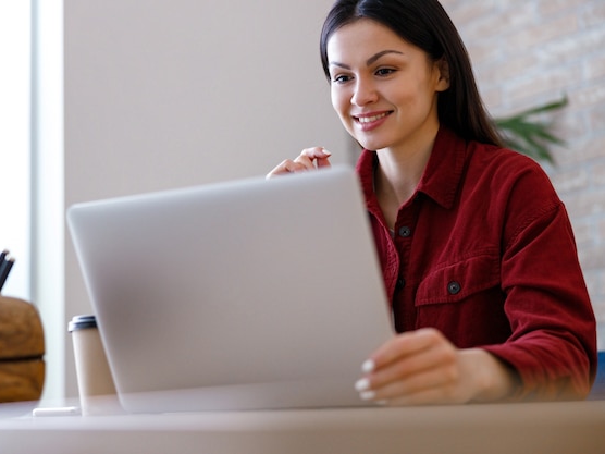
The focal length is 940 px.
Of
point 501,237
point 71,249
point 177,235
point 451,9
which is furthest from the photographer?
point 451,9

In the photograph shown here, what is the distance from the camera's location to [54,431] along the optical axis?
0.56 metres

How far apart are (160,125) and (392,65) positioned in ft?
4.95

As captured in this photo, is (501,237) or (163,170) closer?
(501,237)

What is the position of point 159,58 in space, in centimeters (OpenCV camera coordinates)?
(-44, -51, 286)

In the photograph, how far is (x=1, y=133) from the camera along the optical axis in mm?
2626

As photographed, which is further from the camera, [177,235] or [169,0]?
[169,0]

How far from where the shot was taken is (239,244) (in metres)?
0.75

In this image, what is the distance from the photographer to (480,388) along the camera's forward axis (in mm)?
827

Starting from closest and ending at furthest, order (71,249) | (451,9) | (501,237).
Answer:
(501,237) → (71,249) → (451,9)

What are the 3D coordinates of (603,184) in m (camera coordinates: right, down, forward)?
(0.92, -0.13, 2.88)

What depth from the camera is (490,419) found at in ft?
1.41

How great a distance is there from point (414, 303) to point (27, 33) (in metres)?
1.77

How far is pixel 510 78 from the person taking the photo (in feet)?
10.3

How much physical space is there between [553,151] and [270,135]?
36.2 inches

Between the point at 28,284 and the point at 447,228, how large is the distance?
1576 millimetres

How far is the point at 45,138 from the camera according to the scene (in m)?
2.66

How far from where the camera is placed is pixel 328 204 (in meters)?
0.71

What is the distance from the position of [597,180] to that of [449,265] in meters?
1.70

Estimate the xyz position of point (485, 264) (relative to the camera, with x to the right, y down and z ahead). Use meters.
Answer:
(0.25, 0.05, 1.31)

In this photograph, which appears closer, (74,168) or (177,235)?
(177,235)

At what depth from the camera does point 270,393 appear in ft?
2.64

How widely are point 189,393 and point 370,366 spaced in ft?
0.69
